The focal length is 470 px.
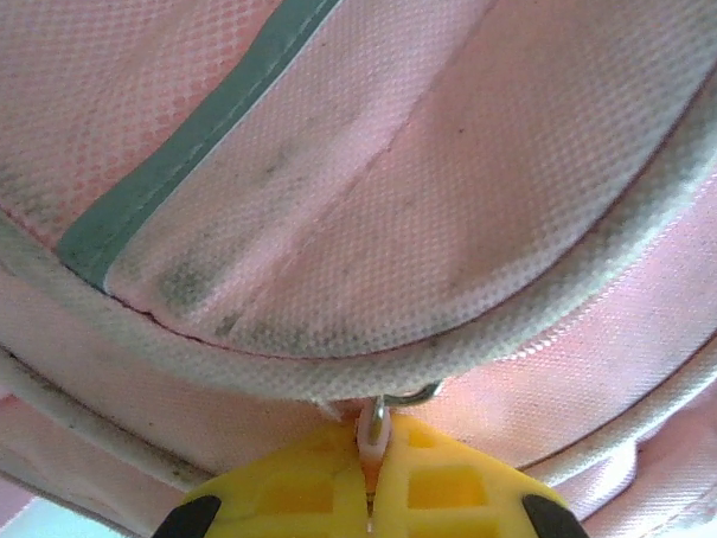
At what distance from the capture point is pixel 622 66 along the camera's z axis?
68 millimetres

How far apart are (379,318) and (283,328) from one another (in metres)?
0.01

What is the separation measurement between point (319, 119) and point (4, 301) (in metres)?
0.06

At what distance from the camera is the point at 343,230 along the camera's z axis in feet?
0.26

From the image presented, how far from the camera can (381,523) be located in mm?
59

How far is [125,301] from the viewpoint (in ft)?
0.24

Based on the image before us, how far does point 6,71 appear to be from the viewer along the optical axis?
70 mm

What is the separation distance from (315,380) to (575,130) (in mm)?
54

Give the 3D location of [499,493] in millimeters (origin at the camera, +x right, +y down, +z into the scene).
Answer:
(20, 32, 65)

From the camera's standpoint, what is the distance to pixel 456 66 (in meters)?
0.08

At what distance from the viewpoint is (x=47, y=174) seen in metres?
0.07

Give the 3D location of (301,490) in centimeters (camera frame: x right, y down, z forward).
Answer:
(-0.9, 3.4, 7.0)

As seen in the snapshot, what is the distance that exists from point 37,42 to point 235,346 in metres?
0.06

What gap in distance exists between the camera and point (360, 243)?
7.7 centimetres

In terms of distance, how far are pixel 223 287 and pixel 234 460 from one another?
4.4cm

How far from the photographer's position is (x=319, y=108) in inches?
3.06

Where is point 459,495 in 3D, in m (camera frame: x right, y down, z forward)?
(0.016, 0.035, 0.072)

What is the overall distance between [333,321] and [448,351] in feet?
0.06
